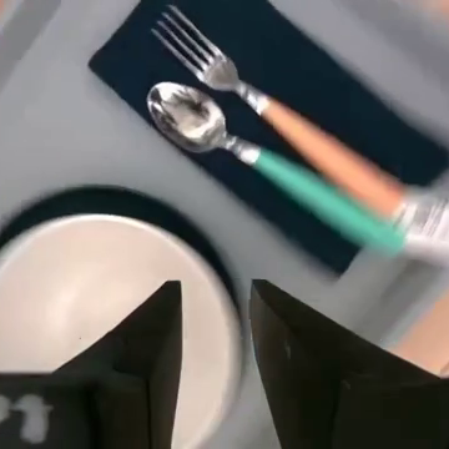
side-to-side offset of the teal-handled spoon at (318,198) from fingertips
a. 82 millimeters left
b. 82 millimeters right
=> b.
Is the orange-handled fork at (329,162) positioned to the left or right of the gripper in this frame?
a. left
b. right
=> b.
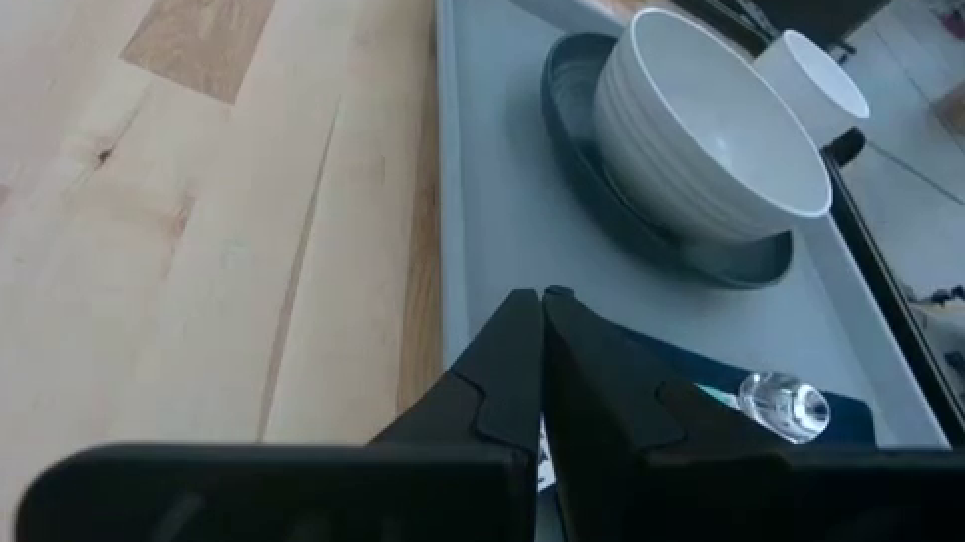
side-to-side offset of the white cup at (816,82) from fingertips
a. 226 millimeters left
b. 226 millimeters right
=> b.
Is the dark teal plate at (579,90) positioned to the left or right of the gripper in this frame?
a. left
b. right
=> b.
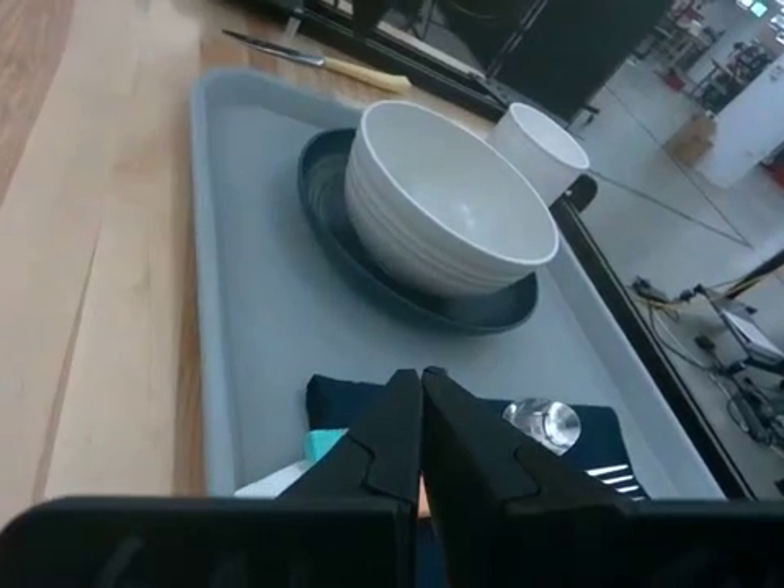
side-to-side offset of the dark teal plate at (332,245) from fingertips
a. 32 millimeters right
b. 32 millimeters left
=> b.
